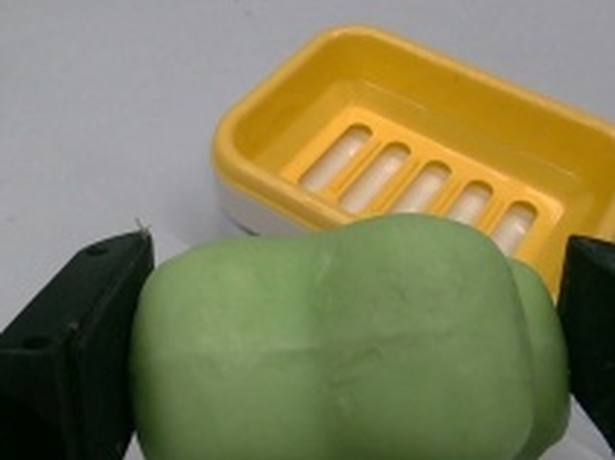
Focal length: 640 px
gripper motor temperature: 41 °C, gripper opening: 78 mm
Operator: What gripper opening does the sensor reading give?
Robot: 78 mm
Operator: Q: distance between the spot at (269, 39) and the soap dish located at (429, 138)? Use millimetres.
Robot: 103mm
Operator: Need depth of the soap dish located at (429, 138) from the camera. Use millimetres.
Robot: 249mm
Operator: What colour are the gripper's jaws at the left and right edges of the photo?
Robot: Black
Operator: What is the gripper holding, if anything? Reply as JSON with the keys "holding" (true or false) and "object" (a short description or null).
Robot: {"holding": true, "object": "smooth, rounded block"}
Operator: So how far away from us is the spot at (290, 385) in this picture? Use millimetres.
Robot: 75mm
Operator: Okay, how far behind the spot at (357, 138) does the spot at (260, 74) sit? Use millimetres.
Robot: 38mm
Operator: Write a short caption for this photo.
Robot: Gripper holding an object near a slotted tray
